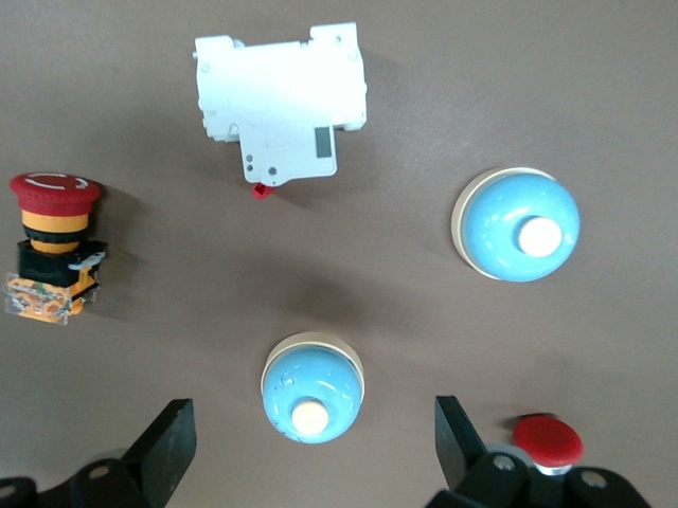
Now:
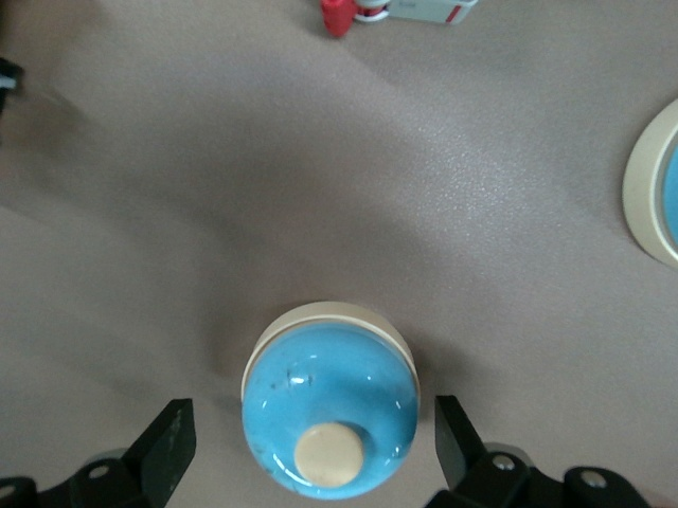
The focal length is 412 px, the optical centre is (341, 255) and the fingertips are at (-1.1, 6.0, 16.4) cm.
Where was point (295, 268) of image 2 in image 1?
[278, 318]
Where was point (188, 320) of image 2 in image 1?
[223, 360]
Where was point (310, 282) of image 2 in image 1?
[289, 324]
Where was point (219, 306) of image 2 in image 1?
[240, 348]
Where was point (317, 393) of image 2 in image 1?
[299, 387]
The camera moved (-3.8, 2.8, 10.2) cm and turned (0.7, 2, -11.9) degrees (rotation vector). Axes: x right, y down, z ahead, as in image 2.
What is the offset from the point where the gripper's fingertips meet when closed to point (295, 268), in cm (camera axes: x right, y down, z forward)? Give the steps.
Match in image 1: (278, 318)
Lens distortion: small
With the camera's turn undone = (278, 318) rotated by (-0.7, -2, 11.9) degrees = (251, 308)
Disparity in x = 251 - 295 = -44 px
Pixels from centre = 251 - 341 = -90 px
Depth = (focal length × move right - pixels from centre × move ahead) / disparity = (412 × (-3.8) - (-90) × 10.2) / (-44) = (-1565.6 - (-918)) / (-44) = -647.6 / (-44) = 14.7 cm
Right of the camera = (x - centre x) × depth / focal length = (295 - 341) × 14.7 / 412 = -1.6 cm
Down from the camera = (y - centre y) × depth / focal length = (268 - 255) × 14.7 / 412 = 0.5 cm
Offset = (right, down, depth) - fingertips = (-1.6, 0.5, 14.7) - (-1.1, 6.0, 16.4) = (-0.5, -5.5, -1.7) cm
Between the fingers? no
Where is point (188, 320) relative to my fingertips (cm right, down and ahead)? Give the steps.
Match in image 1: (223, 360)
Lens distortion: small, but the parallax is too slight for a reliable depth
Estimated depth ≈ 15.1 cm
Right of the camera = (x - centre x) × depth / focal length = (188 - 341) × 15.1 / 412 = -5.6 cm
Down from the camera = (y - centre y) × depth / focal length = (320 - 255) × 15.1 / 412 = 2.4 cm
Offset = (right, down, depth) - fingertips = (-5.6, 2.4, 15.1) - (-1.1, 6.0, 16.4) = (-4.5, -3.6, -1.3) cm
Between the fingers? no
